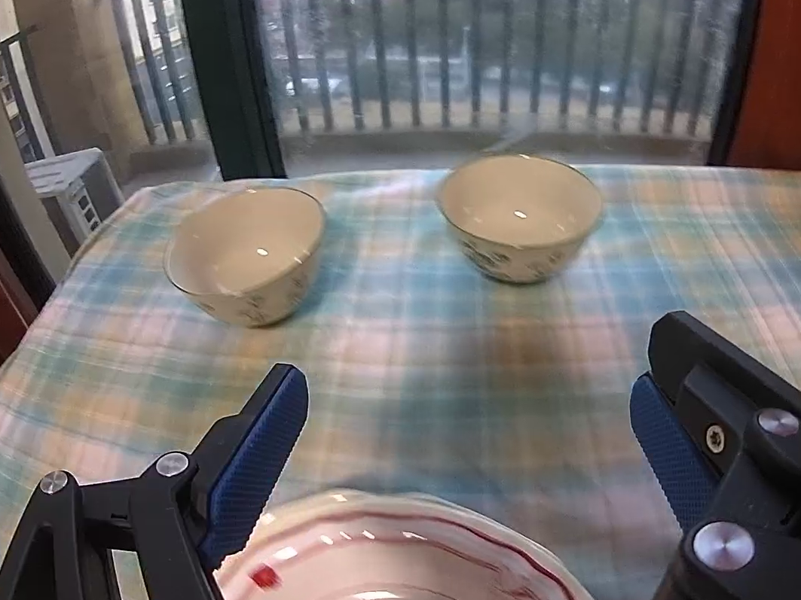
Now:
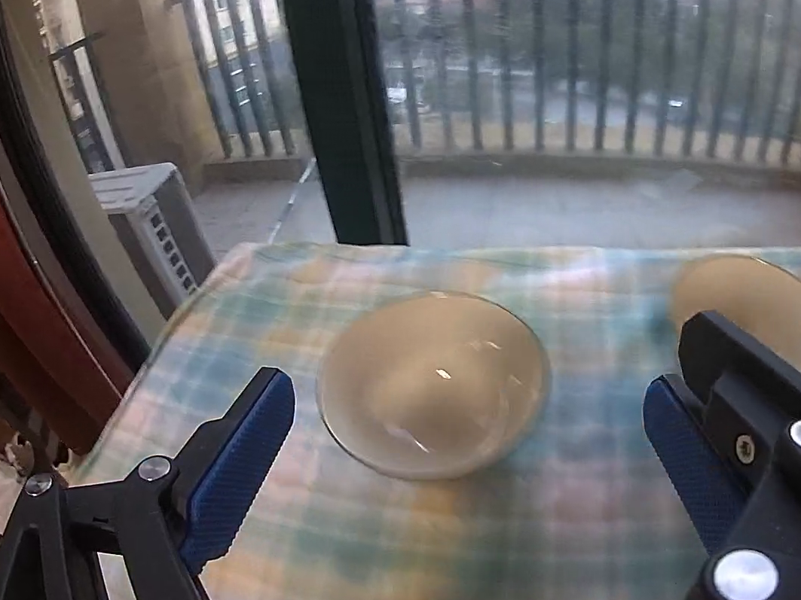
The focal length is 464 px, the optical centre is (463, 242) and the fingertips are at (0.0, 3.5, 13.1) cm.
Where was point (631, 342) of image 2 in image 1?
[432, 236]
